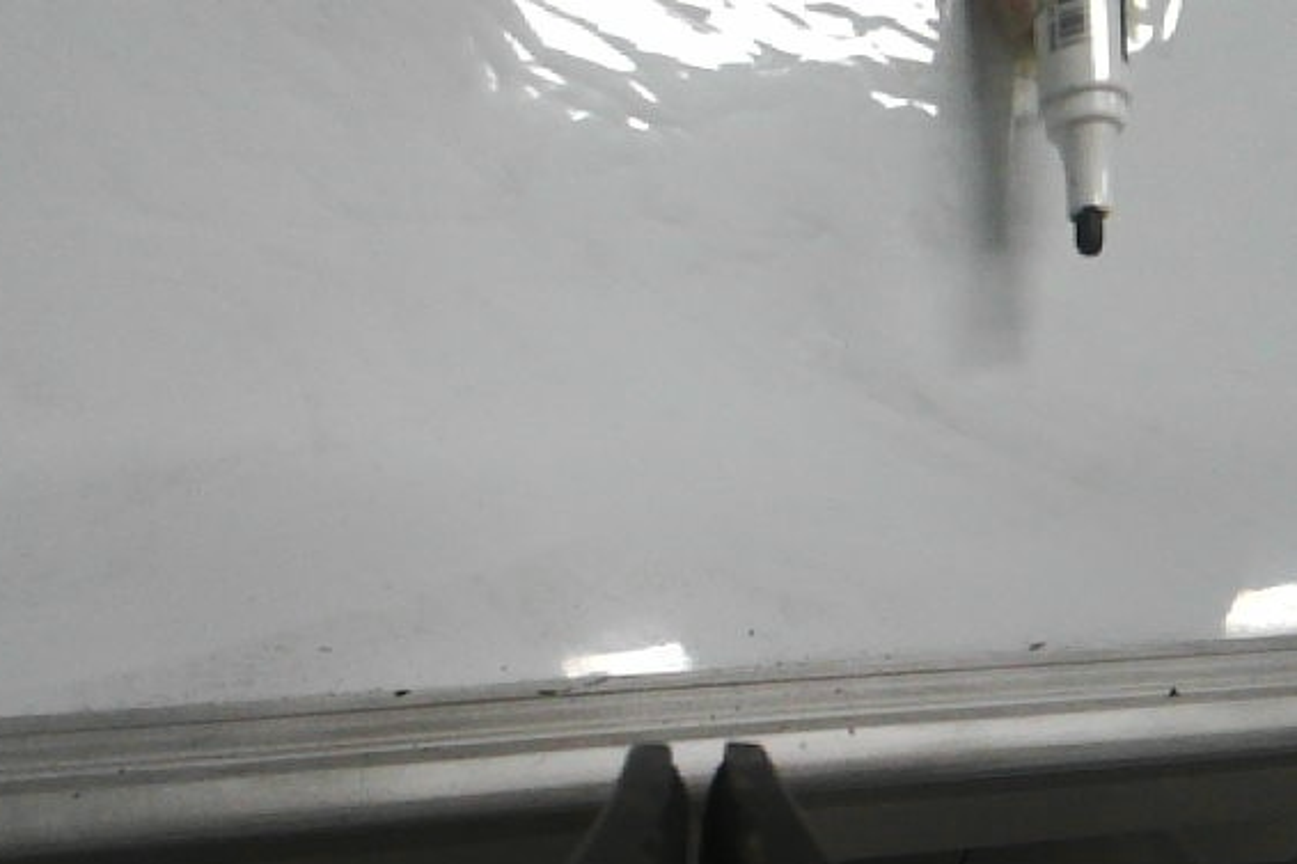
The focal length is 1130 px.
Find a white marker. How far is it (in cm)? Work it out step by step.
Pixel: (1068, 56)
Opposite edges: (1046, 127), (1123, 127)
Span in the image = 1123 - 1046 = 77 px
Physical span ≈ 1.3 cm
Distance from the camera = focal length · physical span / span in the image = 1130 · 1.3 / 77 = 19.1 cm
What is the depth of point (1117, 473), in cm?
23.2
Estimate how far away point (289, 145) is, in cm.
18.5
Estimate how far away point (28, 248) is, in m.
0.176
